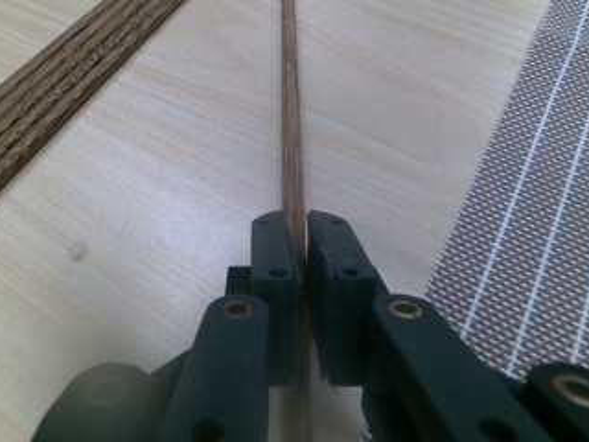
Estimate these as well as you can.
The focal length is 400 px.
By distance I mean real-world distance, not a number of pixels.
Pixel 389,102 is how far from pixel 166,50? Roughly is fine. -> Around 86 millimeters, point to point.
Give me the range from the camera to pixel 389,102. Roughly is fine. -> It's about 142 millimeters away.
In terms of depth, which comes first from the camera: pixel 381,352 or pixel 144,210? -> Pixel 381,352.
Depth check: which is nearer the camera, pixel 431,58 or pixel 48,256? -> Pretty sure it's pixel 48,256.
